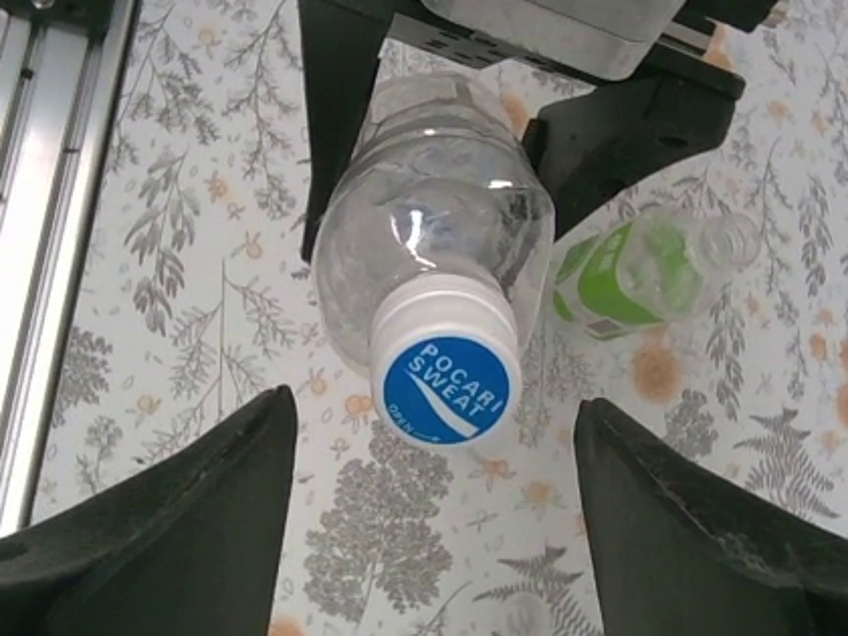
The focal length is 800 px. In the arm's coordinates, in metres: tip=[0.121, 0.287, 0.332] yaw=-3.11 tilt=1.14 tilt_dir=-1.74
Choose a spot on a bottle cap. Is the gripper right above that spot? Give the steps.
Bottle cap: at (443, 340)
Spot straight below the gripper: (428, 415)
Offset right in the picture ~ -0.001 m
Offset up in the picture ~ 0.014 m
Picture right, in the arm's axes = (cos(yaw), sin(yaw)) = (cos(-3.11), sin(-3.11)) = (-1.000, -0.032)
Picture up, in the arm's axes = (-sin(yaw), cos(yaw)) = (0.032, -1.000)
Move = offset right * picture right + offset up * picture up = -0.001 * (-1.000, -0.032) + 0.014 * (0.032, -1.000) = (0.001, -0.014) m
New position = tip + move = (0.121, 0.287) + (0.001, -0.014) = (0.122, 0.273) m
Distance to move = sqrt(0.001**2 + (-0.014)**2) = 0.014 m
Lined up (within 0.02 m)? 0.014 < 0.02, so yes
